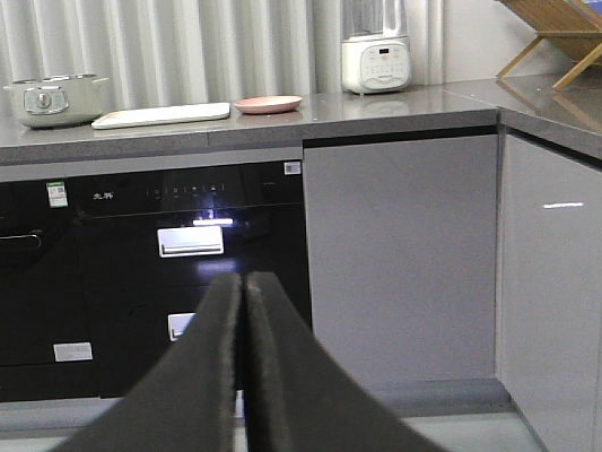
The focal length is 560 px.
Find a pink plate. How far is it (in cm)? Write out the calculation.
Position in the image: (265, 104)
Endpoints: (233, 105), (298, 105)
Apparent span = 298 − 233 = 65 px
Real span ≈ 19.0 cm
Depth = focal length × real span / apparent span = 560 × 19.0 / 65 = 163.7 cm
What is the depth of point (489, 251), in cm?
140.8
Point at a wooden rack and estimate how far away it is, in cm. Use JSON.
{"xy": [552, 10], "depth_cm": 155.0}
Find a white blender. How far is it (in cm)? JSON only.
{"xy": [374, 45], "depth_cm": 169.4}
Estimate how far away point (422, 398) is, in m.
1.528
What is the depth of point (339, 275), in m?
1.434
